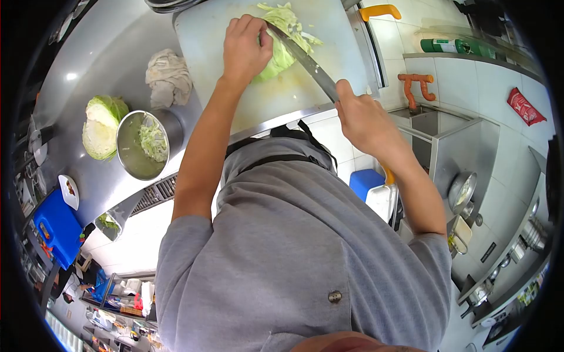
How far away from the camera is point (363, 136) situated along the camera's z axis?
213 millimetres

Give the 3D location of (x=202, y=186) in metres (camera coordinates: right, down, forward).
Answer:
(-0.131, 0.009, 0.264)

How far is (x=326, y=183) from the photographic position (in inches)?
11.94

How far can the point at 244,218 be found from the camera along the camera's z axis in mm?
224

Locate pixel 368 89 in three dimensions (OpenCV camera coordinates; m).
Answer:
(0.221, -0.244, 0.398)

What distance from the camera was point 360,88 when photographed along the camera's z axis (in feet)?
1.261

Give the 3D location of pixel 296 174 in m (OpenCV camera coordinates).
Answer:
(0.019, -0.011, 0.311)

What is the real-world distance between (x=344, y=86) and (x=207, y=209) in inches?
11.35

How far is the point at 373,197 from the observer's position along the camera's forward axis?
1.281 meters

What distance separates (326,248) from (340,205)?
0.083 m

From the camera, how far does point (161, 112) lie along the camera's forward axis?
1.124ft

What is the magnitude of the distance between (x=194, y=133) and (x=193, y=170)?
64 mm

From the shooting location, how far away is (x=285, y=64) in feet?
0.927

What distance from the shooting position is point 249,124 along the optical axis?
370 millimetres

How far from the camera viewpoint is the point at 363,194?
1323 mm
